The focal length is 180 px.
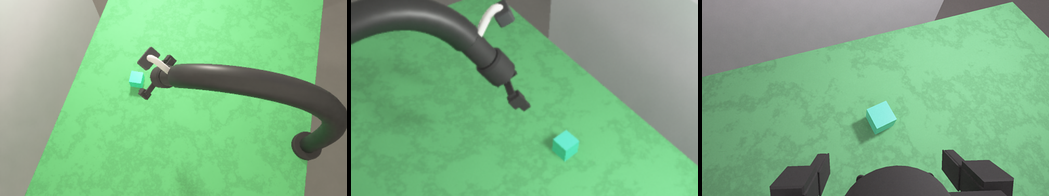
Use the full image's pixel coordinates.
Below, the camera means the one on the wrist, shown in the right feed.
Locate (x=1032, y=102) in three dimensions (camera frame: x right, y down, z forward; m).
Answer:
(0.369, 0.012, 0.433)

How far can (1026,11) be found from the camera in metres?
1.964

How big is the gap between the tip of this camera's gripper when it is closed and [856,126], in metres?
0.229

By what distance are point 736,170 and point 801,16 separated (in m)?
0.556

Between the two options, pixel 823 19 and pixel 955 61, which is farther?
pixel 823 19

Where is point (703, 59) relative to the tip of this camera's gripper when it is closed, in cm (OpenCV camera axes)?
(-63.9, -19.1, 52.8)

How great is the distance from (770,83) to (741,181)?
0.192 meters

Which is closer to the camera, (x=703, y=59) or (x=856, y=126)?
(x=856, y=126)

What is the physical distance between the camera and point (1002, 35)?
0.525 metres

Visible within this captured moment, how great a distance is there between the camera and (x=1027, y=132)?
398 millimetres

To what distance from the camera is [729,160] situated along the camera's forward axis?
1.069 feet

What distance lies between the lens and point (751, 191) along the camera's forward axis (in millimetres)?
309

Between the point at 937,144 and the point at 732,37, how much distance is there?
747 mm

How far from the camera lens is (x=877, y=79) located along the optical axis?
0.425 m

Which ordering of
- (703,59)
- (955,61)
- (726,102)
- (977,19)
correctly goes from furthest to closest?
(703,59) > (977,19) > (955,61) > (726,102)

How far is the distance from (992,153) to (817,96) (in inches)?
14.90

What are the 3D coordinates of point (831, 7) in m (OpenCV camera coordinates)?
(-0.166, -0.339, 0.691)

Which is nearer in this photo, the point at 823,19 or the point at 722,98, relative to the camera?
the point at 722,98

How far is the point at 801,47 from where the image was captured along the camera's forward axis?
2.634ft

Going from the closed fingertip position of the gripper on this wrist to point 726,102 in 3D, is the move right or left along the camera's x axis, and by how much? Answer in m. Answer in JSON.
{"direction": "left", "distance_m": 0.308}

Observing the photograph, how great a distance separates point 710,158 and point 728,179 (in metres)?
0.053

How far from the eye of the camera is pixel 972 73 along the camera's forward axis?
1.494 ft

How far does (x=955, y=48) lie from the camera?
19.18 inches

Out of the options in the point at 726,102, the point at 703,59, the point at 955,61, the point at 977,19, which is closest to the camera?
the point at 726,102

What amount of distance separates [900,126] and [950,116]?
115mm

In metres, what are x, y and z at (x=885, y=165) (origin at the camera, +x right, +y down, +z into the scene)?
(0.019, 0.126, 0.345)
